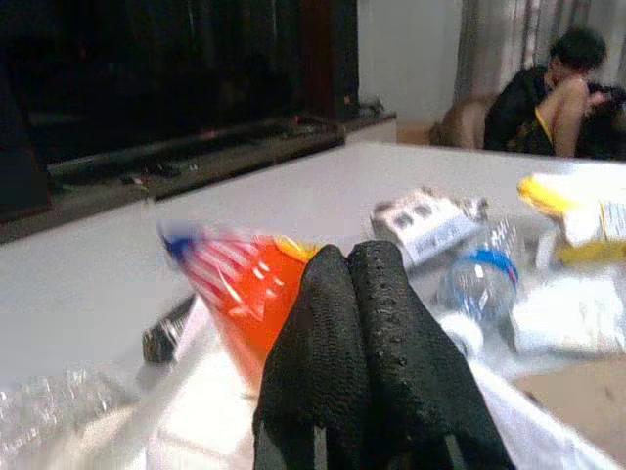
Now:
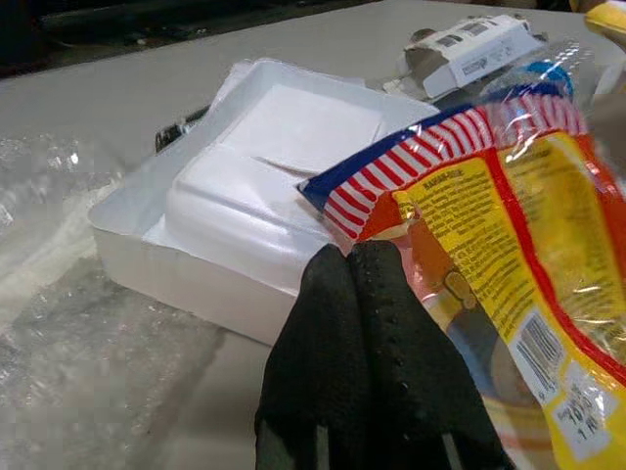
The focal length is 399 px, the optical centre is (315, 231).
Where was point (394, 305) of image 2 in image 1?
on the gripper
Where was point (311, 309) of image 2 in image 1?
on the gripper
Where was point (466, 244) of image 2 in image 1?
out of view
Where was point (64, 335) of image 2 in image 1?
out of view
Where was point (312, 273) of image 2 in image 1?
on the gripper
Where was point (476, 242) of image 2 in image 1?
out of view
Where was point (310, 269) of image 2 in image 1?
on the gripper
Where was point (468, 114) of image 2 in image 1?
hidden
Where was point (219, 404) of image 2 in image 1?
out of view
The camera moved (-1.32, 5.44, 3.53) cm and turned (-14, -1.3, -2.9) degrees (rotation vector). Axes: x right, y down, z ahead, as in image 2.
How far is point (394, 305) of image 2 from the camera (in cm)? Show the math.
Same point in image 1: it moves with the camera, so can't triangulate
Depth ~ 6.6 cm
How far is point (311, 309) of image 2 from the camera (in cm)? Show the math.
Same point in image 1: it moves with the camera, so can't triangulate
Depth ~ 6.8 cm
